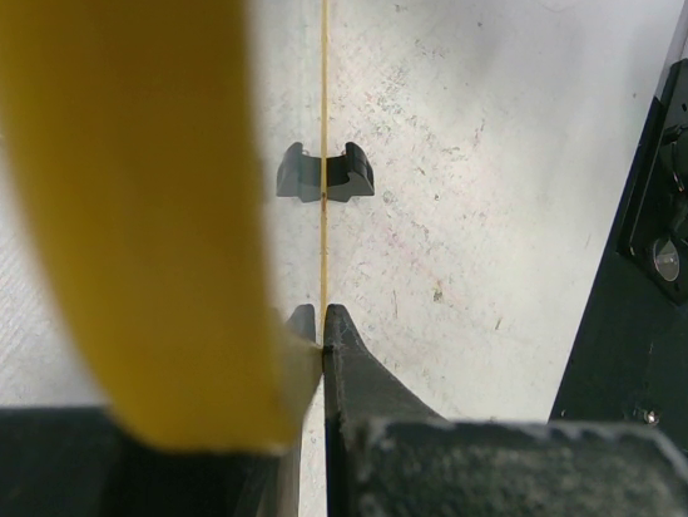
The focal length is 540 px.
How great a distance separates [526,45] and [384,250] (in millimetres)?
179

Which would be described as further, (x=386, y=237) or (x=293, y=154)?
(x=386, y=237)

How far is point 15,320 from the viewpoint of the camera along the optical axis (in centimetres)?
17.6

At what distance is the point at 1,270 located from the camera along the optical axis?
177 mm

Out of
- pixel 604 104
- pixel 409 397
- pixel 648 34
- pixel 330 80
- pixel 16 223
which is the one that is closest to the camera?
pixel 409 397

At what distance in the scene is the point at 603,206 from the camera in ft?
1.155

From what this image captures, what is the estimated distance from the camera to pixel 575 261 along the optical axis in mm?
328

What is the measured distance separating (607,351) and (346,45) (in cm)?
23.3

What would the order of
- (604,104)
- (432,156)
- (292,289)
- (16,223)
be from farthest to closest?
(604,104) > (432,156) > (292,289) > (16,223)

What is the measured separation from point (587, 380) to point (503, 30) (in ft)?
0.700

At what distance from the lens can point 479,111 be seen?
30.6 centimetres

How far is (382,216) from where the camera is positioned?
0.260 metres

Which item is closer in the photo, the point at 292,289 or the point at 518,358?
the point at 292,289

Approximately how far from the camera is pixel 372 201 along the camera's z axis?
0.847 feet

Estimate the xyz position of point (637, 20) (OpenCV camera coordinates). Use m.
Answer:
(0.222, -0.180, 0.411)

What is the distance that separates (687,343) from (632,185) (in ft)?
0.372

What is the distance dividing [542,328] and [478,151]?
104 mm

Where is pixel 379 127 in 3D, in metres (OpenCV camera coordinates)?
(0.017, -0.065, 0.268)

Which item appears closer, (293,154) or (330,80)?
(293,154)

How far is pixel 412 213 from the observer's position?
0.270m

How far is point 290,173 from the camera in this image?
234 millimetres

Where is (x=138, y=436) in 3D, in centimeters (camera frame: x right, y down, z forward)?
(-1.4, 1.2, 3.7)

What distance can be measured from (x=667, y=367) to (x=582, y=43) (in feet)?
0.730
